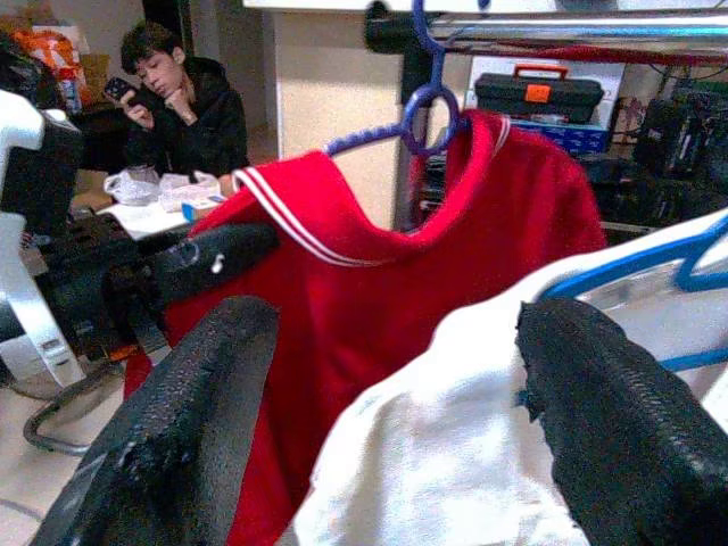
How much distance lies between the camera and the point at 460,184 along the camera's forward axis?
0.881ft

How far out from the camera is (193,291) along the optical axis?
0.751ft

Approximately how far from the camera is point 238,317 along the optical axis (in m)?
0.088

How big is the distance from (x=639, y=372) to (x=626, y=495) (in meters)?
0.018

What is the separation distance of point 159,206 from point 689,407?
156.5 centimetres

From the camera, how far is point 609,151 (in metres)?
1.008

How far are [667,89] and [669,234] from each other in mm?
1174

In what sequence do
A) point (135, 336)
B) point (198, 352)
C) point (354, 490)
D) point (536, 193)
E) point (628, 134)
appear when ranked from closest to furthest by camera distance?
point (198, 352) < point (354, 490) < point (135, 336) < point (536, 193) < point (628, 134)

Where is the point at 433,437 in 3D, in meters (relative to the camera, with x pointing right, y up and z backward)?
(0.026, -0.058, -0.160)

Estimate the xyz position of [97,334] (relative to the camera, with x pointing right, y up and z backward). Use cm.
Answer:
(-12.1, -3.0, -21.3)

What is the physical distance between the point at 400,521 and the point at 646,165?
987 mm

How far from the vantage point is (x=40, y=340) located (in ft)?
0.636

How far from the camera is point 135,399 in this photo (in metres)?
0.064

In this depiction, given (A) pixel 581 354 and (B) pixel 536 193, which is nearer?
(A) pixel 581 354

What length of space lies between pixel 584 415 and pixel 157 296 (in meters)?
0.198

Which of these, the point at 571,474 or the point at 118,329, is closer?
the point at 571,474

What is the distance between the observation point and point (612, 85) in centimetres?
104.3

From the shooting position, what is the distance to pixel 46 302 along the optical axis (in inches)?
7.76

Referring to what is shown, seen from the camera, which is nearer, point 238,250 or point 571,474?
point 571,474

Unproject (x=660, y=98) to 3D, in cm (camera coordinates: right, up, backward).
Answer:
(72.7, 41.7, -110.7)

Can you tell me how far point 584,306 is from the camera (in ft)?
0.305

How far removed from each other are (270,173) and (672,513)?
0.676ft

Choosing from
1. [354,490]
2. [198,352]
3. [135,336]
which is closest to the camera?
[198,352]
